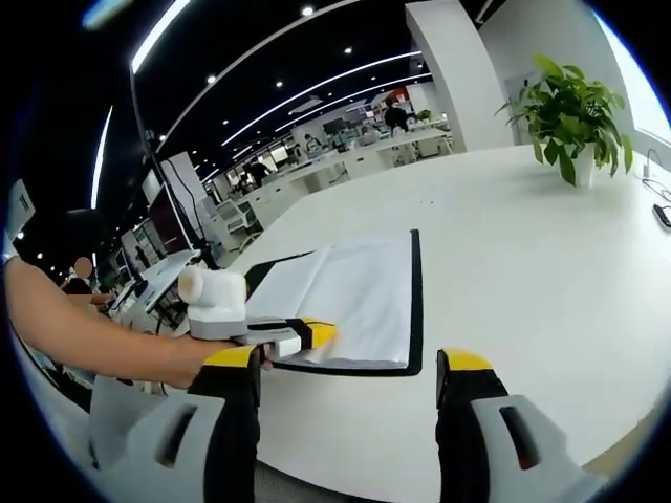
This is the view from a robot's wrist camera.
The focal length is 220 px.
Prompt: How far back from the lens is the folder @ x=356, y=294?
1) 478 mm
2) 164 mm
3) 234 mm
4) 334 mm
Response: 4) 334 mm

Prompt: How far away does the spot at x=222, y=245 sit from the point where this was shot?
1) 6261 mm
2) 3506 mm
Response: 2) 3506 mm

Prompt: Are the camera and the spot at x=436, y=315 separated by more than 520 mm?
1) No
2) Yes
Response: 1) No

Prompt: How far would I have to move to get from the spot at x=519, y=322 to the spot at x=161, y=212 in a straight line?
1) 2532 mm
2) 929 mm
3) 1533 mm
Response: 2) 929 mm

